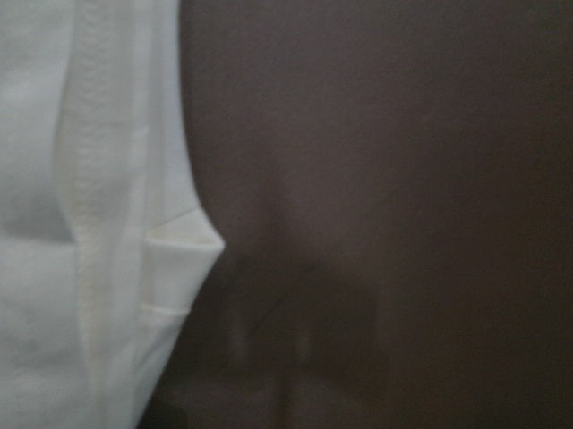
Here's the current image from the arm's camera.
**Question:** Range to point (47,76)? [centimetres] Return JSON.
**Answer:** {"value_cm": 11.6}

**Question:** depth of point (364,192)
[centimetres] Return JSON.
**Answer:** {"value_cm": 15.3}

**Question:** Say which is nearer to the lens: point (275,391) or point (174,58). Return JSON.
**Answer:** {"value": "point (174,58)"}

**Question:** I'd like the distance from the camera to point (185,407). [centimetres] Return JSON.
**Answer:** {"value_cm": 14.0}

**Question:** Tell me the distance from the viewpoint to point (108,168). [centimetres] Return JSON.
**Answer:** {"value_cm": 12.3}

**Question:** More than 30 cm between the camera and point (236,21)? Return JSON.
**Answer:** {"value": false}

**Question:** Give an estimate of the distance between point (236,21) and point (174,58). [centimetres] Return JSON.
**Answer:** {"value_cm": 2.4}

